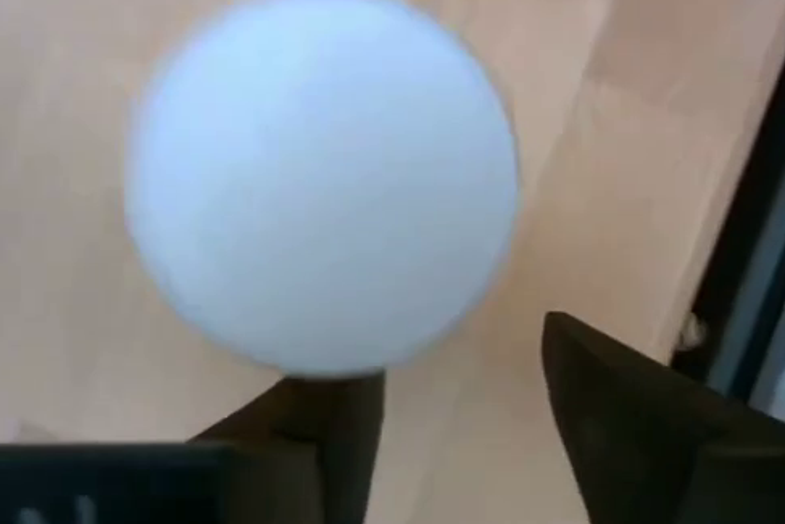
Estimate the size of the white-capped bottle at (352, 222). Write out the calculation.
Real span ≈ 4.1 cm
Opposite edges: (208, 24), (437, 338)
Span in the image = √((437 - 208)² + (338 - 24)²) = 389 px
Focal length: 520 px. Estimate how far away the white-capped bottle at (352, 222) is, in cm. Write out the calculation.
Distance from the camera = focal length · real span / span in the image = 520 · 4.1 / 389 = 5.5 cm
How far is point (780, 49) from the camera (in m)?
0.13
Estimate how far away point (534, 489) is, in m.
0.13
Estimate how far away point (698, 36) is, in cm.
13.0
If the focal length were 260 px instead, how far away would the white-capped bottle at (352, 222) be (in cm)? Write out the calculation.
Distance from the camera = focal length · real span / span in the image = 260 · 4.1 / 389 = 2.7 cm
